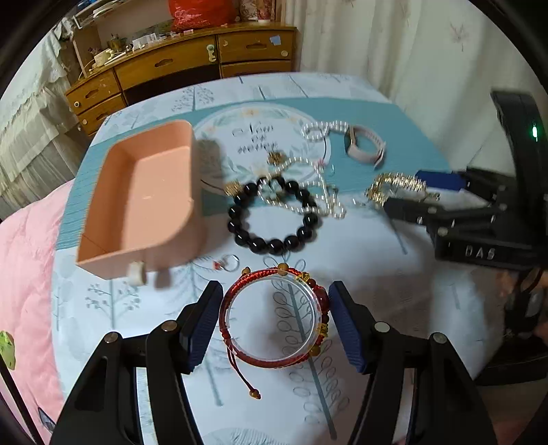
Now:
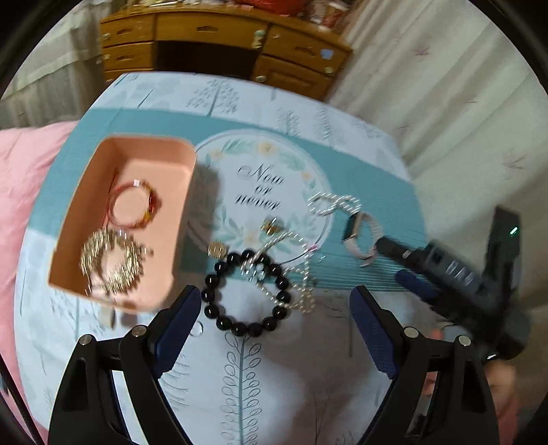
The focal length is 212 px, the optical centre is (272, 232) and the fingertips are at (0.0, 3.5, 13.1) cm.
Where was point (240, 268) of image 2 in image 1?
[258, 194]
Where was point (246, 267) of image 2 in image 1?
[263, 188]
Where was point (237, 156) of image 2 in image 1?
[227, 125]
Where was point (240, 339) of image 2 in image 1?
[281, 259]
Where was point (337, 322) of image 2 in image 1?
[375, 222]
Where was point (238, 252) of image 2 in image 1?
[253, 182]
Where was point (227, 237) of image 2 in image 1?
[239, 178]
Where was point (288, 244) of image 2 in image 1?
[297, 167]
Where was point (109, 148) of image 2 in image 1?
[117, 153]
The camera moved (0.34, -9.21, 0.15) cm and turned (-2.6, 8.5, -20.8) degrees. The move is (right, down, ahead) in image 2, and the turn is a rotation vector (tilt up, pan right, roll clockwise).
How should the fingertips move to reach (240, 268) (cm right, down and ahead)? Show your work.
In image 1: (258, 194)
Lens distortion: small
With the camera's turn undone = (258, 194) rotated by (2.6, -8.5, 20.8) degrees = (243, 175)
Disparity in y = 175 - 268 = -93 px
Pixels from centre = 175 - 232 = -57 px
Depth = (focal length × move down - pixels from centre × move ahead) / disparity = (212 × (-9.21) - (-57) × 0.15) / (-93) = (-1952.52 - (-8.55)) / (-93) = -1943.97 / (-93) = 20.9 cm
Right of the camera ≈ -3.3 cm
Down from the camera ≈ 3.6 cm
From the fingertips = (right, down, depth) - fingertips = (-3.3, 3.6, 20.9) - (0.0, 3.5, 13.1) = (-3.3, 0.1, 7.8) cm
Would the fingertips close on that exact spot? no
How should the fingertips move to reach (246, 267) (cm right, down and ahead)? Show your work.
In image 1: (263, 188)
Lens distortion: small
With the camera's turn undone = (263, 188) rotated by (2.6, -8.5, 20.8) degrees = (250, 171)
Disparity in y = 171 - 267 = -96 px
Pixels from centre = 171 - 232 = -61 px
Depth = (focal length × move down - pixels from centre × move ahead) / disparity = (212 × (-9.21) - (-61) × 0.15) / (-96) = (-1952.52 - (-9.15)) / (-96) = -1943.37 / (-96) = 20.2 cm
Right of the camera = (x - centre x) × depth / focal length = (246 - 272) × 20.2 / 212 = -2.5 cm
Down from the camera = (y - centre y) × depth / focal length = (267 - 232) × 20.2 / 212 = 3.3 cm
From the fingertips = (right, down, depth) - fingertips = (-2.5, 3.3, 20.2) - (0.0, 3.5, 13.1) = (-2.5, -0.2, 7.1) cm
Would the fingertips close on that exact spot? no
